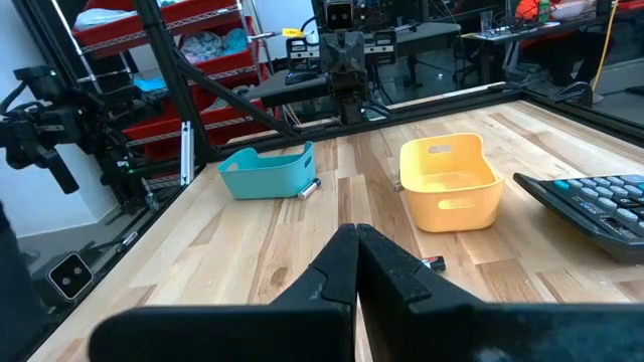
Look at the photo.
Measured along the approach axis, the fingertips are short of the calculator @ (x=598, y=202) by 18.3 cm.
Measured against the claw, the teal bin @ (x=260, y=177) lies left.
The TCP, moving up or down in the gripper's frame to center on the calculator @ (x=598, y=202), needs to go 6.8 cm down.
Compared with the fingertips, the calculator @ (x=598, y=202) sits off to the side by 24.4 cm to the right.
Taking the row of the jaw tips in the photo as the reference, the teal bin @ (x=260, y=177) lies above it.
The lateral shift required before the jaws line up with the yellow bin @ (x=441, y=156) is 14.7 cm to the right.
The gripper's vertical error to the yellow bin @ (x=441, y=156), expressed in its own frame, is 6.8 cm down.
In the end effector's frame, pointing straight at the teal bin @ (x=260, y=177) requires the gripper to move down.
